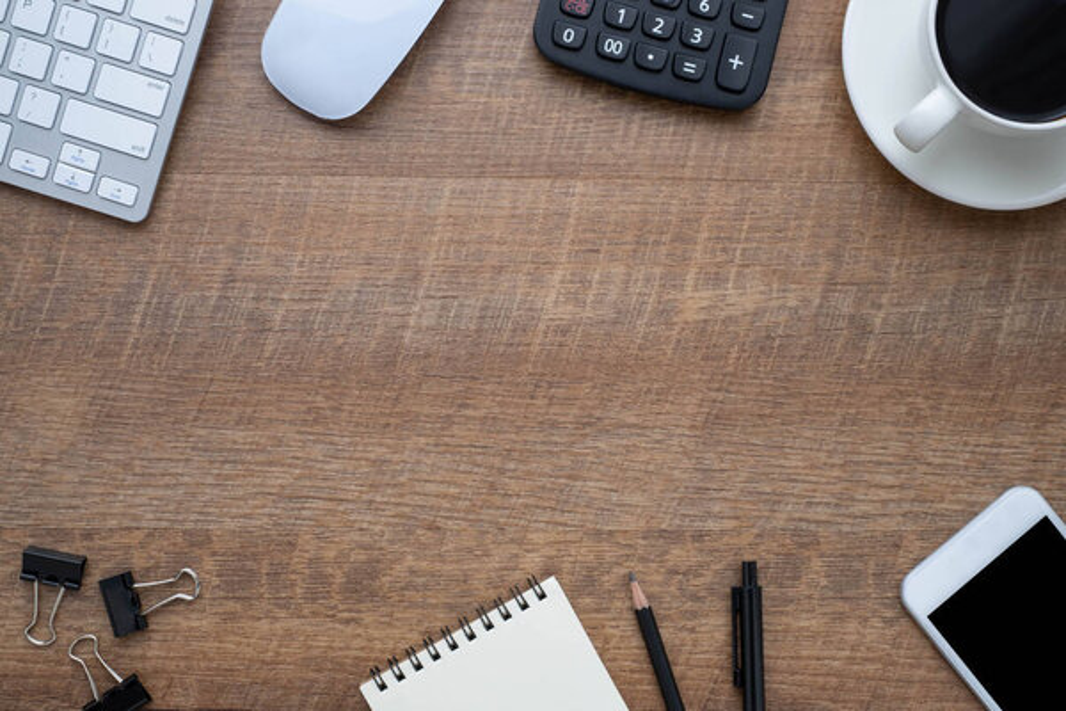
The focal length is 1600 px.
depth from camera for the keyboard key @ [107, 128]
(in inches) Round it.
approximately 26 inches
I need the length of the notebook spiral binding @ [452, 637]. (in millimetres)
approximately 79 millimetres
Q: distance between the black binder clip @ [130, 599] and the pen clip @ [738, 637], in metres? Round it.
approximately 0.25 metres
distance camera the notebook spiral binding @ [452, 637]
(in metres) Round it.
approximately 0.66 metres
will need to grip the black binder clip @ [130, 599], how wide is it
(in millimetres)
approximately 24 millimetres
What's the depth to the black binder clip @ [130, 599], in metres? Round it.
approximately 0.66 metres
